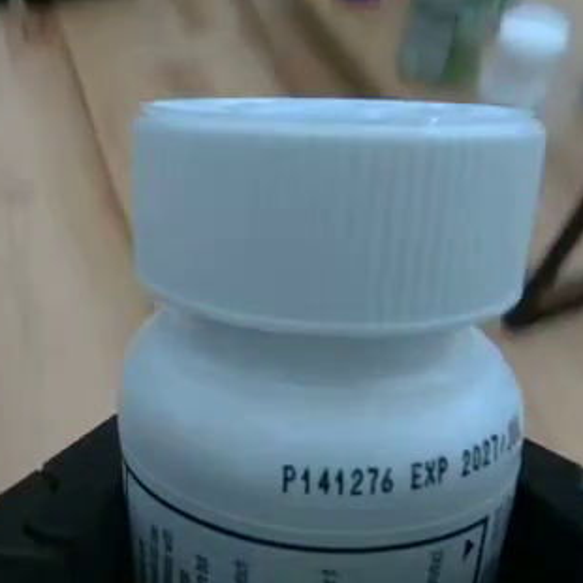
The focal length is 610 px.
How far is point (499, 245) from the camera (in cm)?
6.1
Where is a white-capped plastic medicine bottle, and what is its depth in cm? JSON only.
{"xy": [322, 429], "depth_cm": 6.1}
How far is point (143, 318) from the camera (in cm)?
34.5
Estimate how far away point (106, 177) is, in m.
0.405
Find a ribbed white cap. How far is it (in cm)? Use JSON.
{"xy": [333, 213], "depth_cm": 5.5}
